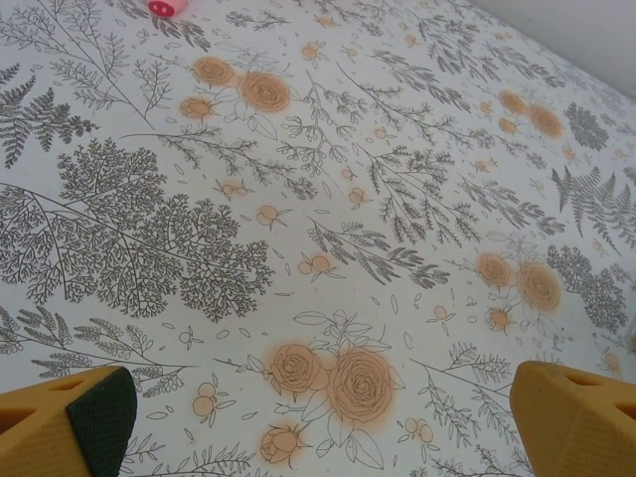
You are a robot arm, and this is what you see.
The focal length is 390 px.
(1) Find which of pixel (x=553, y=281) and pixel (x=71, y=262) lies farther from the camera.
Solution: pixel (x=553, y=281)
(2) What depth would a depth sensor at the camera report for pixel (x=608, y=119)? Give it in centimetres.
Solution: 44
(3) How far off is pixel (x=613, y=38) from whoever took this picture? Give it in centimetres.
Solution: 48
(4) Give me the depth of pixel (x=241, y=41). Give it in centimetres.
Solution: 31
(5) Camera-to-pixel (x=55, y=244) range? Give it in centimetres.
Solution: 21
